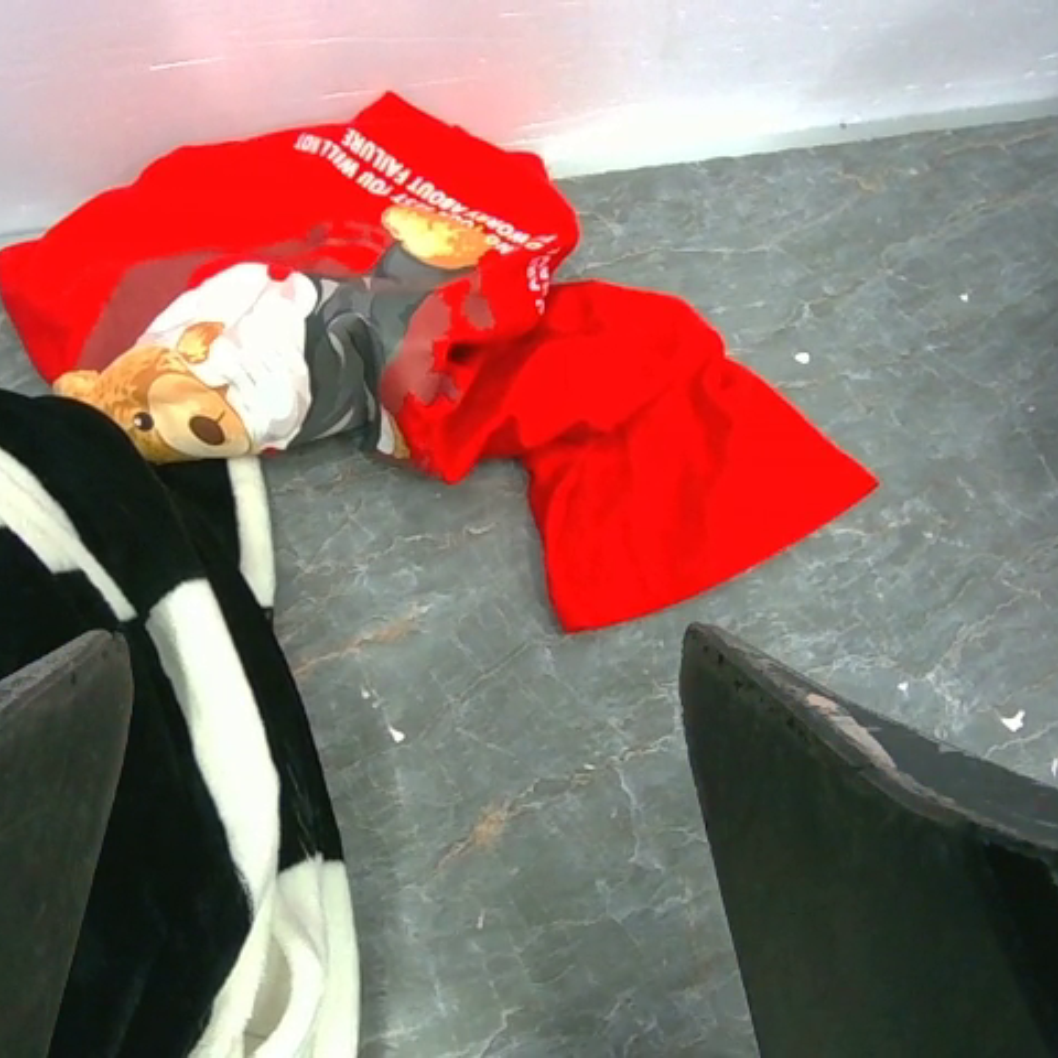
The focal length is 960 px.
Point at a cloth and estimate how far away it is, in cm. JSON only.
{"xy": [466, 358], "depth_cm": 44.2}
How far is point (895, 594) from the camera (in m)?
0.438
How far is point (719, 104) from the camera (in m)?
0.563
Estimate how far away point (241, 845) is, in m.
0.257
